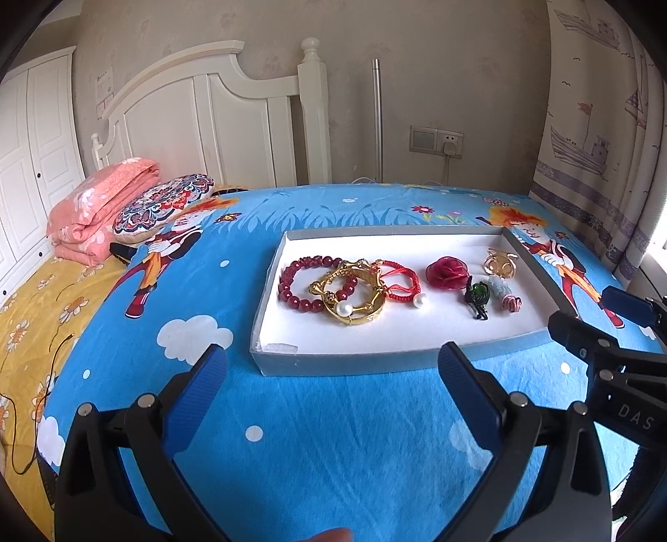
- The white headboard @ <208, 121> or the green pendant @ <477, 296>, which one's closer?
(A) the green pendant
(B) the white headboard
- A
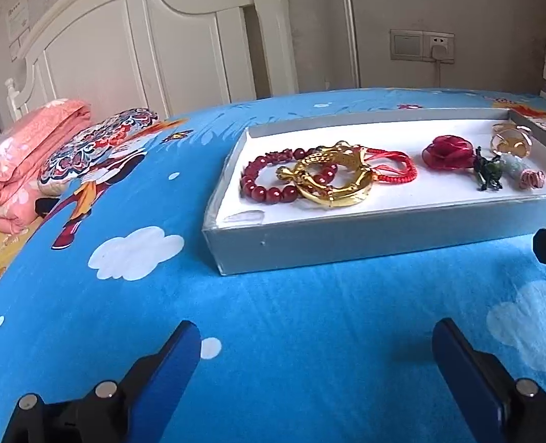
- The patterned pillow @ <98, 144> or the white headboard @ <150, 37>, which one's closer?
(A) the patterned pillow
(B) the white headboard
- A
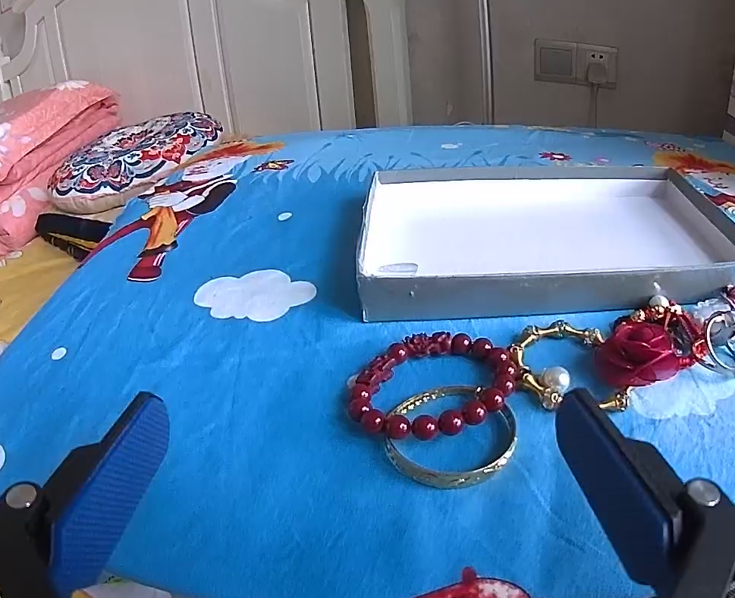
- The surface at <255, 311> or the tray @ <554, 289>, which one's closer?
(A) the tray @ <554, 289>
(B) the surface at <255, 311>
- A
